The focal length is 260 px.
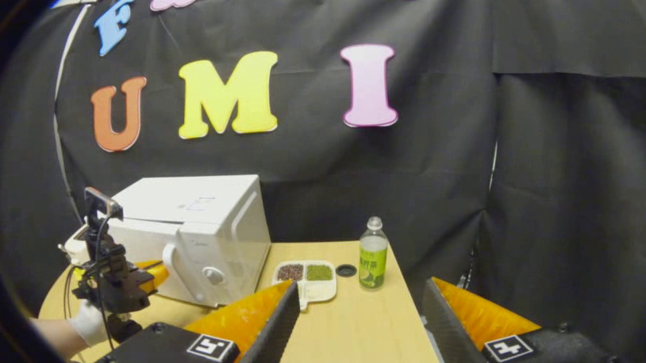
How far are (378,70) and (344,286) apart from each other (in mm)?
694

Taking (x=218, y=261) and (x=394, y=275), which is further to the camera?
(x=394, y=275)

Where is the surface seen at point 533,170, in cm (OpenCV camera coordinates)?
(61.2, -4.3, 56.0)

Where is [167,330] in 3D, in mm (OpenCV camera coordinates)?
(-66, 67, 72)

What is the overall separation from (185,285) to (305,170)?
0.53 meters

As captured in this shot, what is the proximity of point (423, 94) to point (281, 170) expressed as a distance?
1.738ft

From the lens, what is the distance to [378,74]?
70.3cm

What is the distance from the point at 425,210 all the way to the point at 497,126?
42.3 centimetres

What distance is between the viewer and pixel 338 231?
88.3 centimetres

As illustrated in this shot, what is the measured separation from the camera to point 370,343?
38.6 cm

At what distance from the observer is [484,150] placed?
28.81 inches

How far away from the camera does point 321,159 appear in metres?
0.81

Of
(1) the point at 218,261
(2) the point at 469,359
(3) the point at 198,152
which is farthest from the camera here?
(3) the point at 198,152

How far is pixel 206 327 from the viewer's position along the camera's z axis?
3.48 inches

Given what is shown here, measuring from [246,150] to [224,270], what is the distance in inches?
19.19

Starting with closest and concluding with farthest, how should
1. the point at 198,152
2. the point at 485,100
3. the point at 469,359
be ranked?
1. the point at 469,359
2. the point at 485,100
3. the point at 198,152

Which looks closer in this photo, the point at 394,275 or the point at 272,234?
the point at 394,275

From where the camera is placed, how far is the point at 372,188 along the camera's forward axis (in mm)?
824

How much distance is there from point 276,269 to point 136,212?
15.45 inches

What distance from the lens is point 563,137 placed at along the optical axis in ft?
1.42

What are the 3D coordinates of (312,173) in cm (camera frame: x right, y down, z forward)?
(-3.5, -3.0, 82.1)

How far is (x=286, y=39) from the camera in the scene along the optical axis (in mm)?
705

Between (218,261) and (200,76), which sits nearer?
(218,261)
